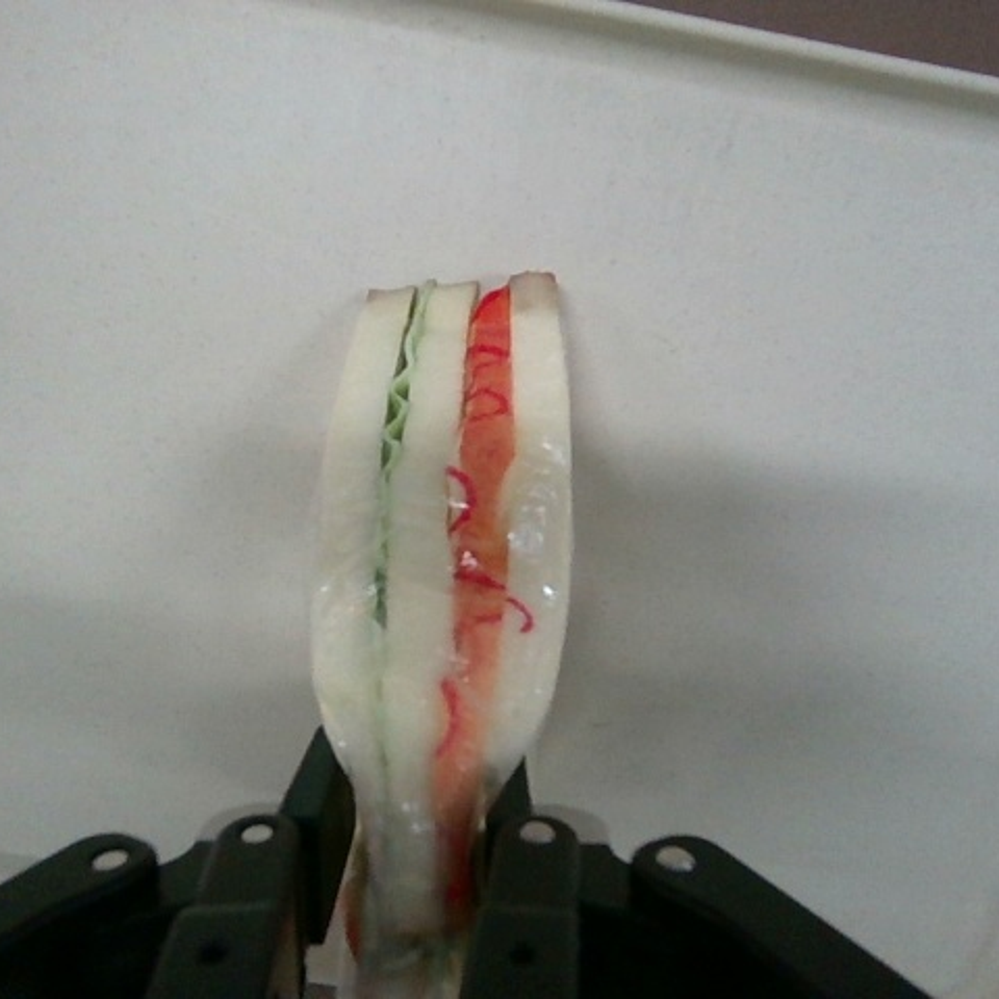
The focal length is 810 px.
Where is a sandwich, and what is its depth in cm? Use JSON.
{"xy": [446, 604], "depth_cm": 13.6}
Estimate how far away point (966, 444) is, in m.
0.204
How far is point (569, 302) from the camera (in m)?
0.197
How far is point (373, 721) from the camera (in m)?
0.131
